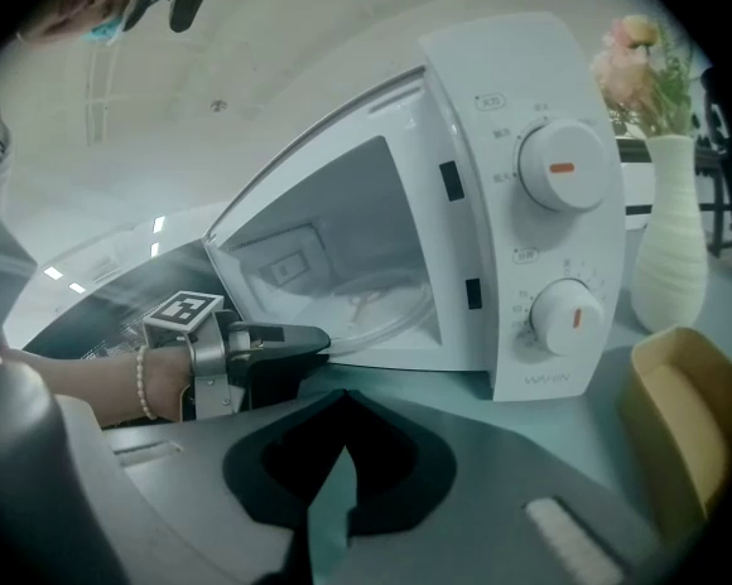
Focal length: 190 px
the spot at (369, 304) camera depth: 29.8cm
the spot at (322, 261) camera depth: 46.0cm
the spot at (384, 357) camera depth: 19.6cm
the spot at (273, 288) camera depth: 34.4cm
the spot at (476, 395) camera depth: 15.1cm
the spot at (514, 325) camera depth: 9.8cm
